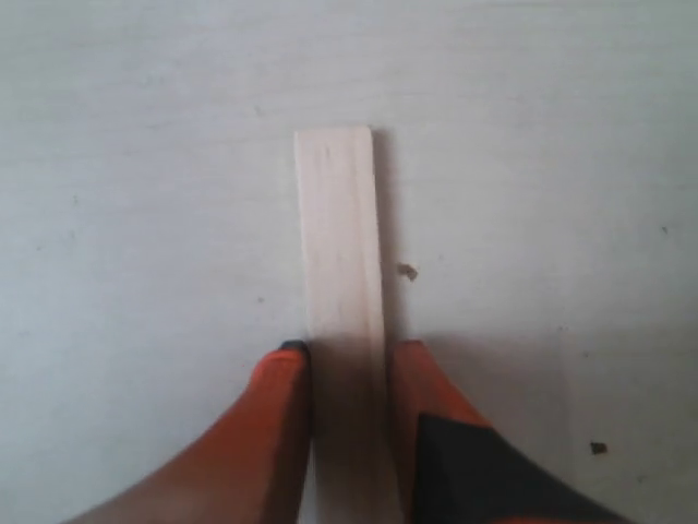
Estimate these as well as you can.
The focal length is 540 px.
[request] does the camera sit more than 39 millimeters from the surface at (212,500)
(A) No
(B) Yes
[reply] B
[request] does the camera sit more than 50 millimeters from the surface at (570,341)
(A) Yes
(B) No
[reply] A
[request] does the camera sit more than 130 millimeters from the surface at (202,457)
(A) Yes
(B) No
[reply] B
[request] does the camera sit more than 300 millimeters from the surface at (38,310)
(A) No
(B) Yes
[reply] A
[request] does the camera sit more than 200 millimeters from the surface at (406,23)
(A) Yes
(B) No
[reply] B
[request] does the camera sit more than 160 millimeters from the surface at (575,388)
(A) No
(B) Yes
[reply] A
